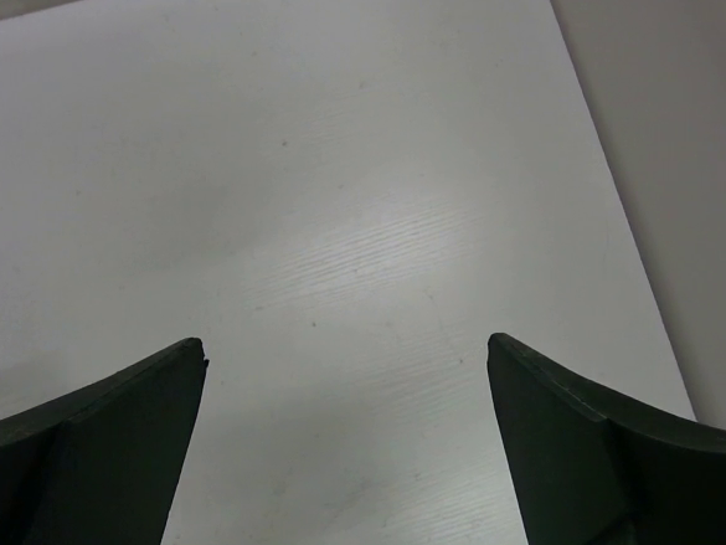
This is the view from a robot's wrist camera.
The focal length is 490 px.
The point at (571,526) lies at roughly 89mm from the camera.
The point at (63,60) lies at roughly 410mm from the camera.
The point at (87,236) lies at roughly 397mm from the camera.
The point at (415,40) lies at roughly 427mm from the camera.
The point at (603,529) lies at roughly 77mm from the camera.
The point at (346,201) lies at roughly 410mm from the camera.
